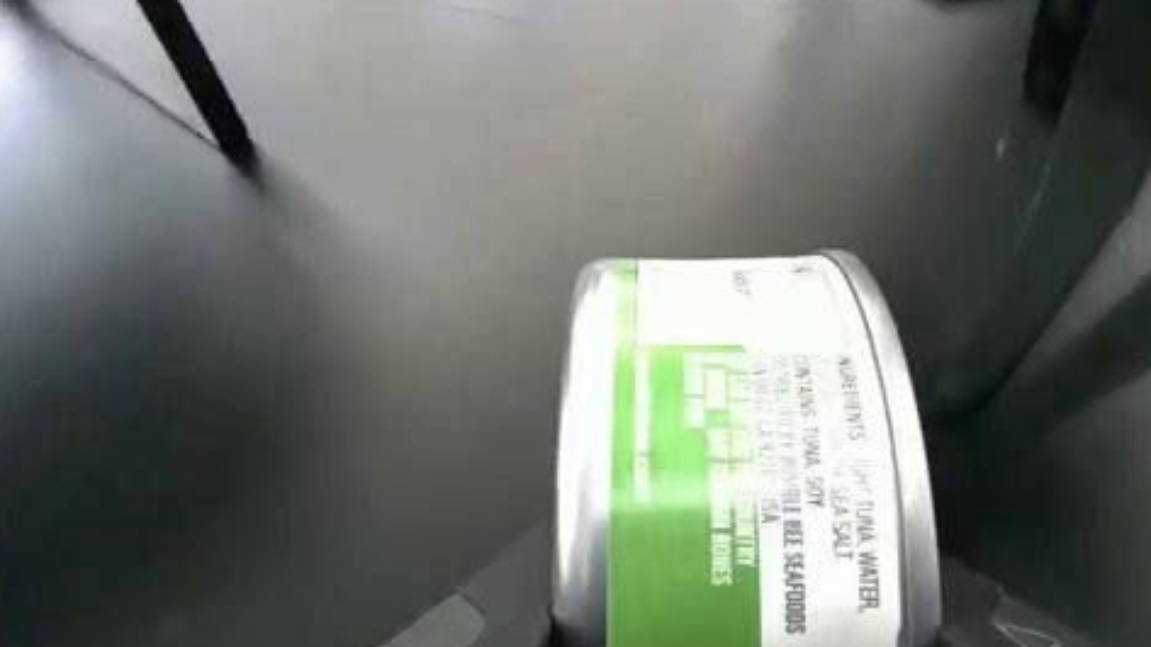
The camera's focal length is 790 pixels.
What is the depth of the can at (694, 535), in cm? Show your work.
Physical size ≈ 3.3 cm
Edge pixels: (558, 535), (933, 535)
Apparent size = 933 − 558 = 375 px
Distance = focal length × physical size ÷ apparent size = 790 × 3.3 ÷ 375 = 7.0 cm
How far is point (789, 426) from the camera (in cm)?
7.1
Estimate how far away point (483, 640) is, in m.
0.065
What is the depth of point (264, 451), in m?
0.179
